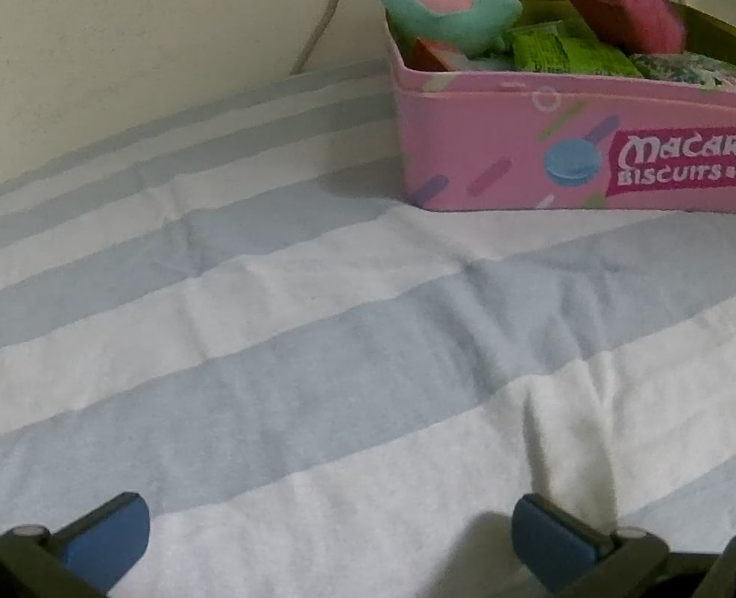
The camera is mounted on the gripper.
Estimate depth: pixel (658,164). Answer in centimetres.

24 cm

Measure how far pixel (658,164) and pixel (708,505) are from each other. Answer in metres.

0.17 m

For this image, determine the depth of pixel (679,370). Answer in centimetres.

18 cm

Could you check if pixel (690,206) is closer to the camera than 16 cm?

no

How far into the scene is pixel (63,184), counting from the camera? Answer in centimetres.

37 cm

